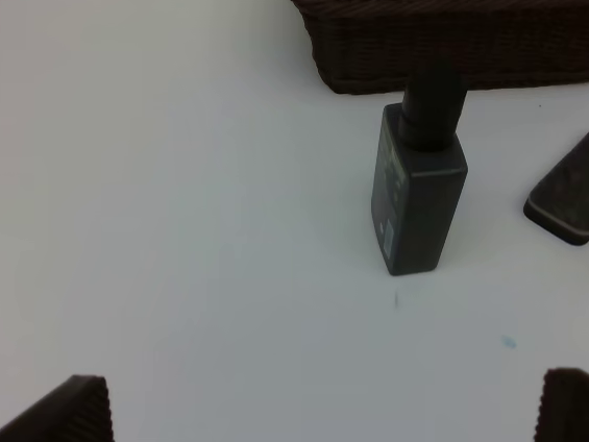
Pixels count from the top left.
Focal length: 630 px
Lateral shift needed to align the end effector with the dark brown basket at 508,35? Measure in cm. Right 14.5cm.
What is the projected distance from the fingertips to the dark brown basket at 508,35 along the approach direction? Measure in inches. 15.1in.
